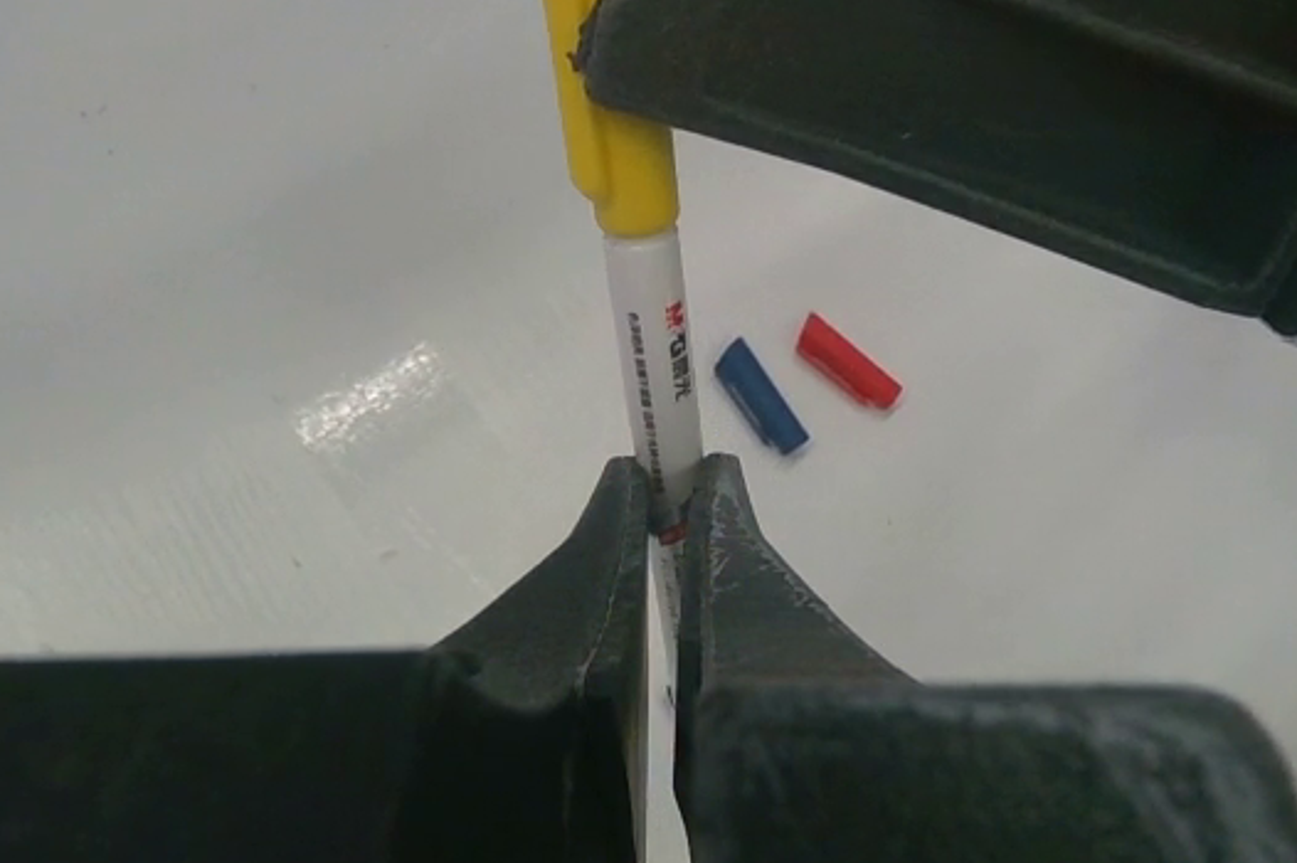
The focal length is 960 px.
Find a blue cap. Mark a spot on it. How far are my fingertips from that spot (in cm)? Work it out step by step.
Where the fingertips would meet: at (679, 478), depth: about 14.8 cm
Blue cap: at (738, 371), depth: about 31.9 cm
Forward = object depth - fingertip depth = 31.9 - 14.8 = 17.1 cm
Right of the fingertips: about 1.0 cm
Down from the fingertips: about -0.7 cm
Straight-line distance = sqrt(forward^2 + right^2 + down^2) = sqrt(17.1^2 + 1.0^2 + (-0.7)^2) = 17.1 cm
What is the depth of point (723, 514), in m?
0.115
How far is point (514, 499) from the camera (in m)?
0.290
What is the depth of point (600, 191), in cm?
11.3
